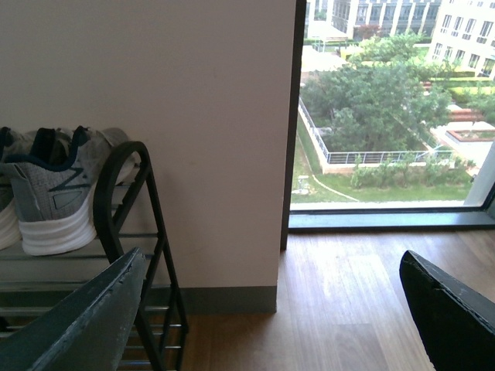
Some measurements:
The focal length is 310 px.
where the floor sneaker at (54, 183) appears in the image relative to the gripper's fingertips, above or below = above
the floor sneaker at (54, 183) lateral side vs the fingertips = left
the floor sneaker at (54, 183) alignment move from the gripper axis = 222 mm left, 94 mm down
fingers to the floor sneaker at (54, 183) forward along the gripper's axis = 218 mm
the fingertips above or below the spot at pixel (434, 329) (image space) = above
